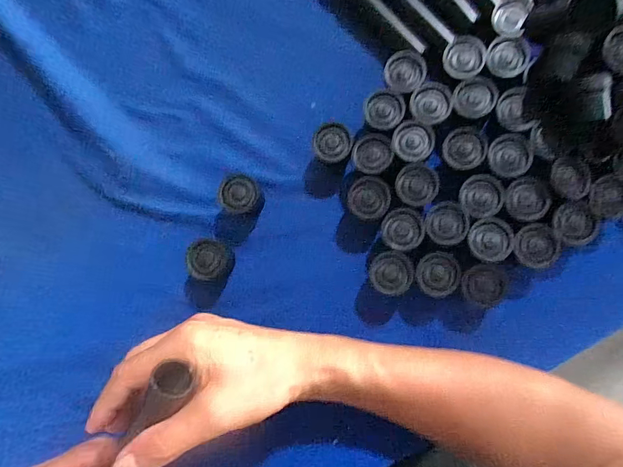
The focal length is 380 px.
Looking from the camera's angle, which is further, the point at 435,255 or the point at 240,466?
the point at 240,466

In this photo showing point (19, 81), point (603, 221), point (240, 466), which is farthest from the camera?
point (19, 81)

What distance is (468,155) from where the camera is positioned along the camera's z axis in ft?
0.990

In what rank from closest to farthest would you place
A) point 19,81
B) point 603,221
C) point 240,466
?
point 603,221 < point 240,466 < point 19,81

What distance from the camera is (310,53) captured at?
0.364 metres

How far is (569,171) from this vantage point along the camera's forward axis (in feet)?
0.933

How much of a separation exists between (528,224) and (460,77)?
0.449 feet

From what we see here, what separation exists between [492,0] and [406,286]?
0.257 m

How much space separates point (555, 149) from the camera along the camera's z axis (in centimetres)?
28.6

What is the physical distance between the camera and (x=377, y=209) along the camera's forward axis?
312mm

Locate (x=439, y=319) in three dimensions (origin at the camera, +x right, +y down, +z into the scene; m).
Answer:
(0.106, 0.071, 0.303)

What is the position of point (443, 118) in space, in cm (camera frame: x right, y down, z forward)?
(11.2, -9.7, 30.9)

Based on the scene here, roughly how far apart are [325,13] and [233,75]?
4.21 inches

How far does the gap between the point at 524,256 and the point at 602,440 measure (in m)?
0.131

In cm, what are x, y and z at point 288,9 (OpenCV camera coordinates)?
(-2.1, -21.8, 37.1)

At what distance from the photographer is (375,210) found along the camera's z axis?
1.024ft

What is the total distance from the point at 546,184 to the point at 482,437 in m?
0.199

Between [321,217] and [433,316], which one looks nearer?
[433,316]

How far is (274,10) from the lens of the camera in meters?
0.374

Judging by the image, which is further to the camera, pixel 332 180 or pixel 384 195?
pixel 332 180

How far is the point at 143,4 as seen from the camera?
40.3 centimetres

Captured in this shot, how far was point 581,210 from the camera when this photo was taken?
0.283 meters

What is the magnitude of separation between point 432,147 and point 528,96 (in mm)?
88
